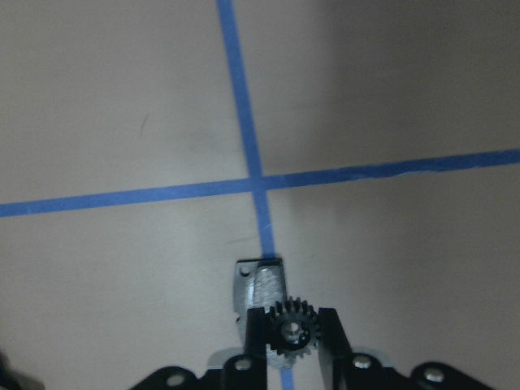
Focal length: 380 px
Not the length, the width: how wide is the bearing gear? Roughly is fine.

2 cm

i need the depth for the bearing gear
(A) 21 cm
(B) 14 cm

(B) 14 cm

